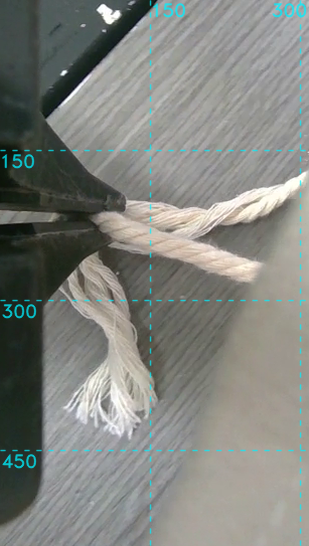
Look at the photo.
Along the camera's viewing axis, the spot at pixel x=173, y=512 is 6 in out.
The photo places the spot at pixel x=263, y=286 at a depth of 6 in.
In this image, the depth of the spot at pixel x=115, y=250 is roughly 6 in.
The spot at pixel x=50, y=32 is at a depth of 6 in.
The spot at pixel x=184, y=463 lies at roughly 6 in from the camera.
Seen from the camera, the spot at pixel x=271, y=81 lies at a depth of 6 in.
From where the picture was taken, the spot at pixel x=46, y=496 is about 6 in away.
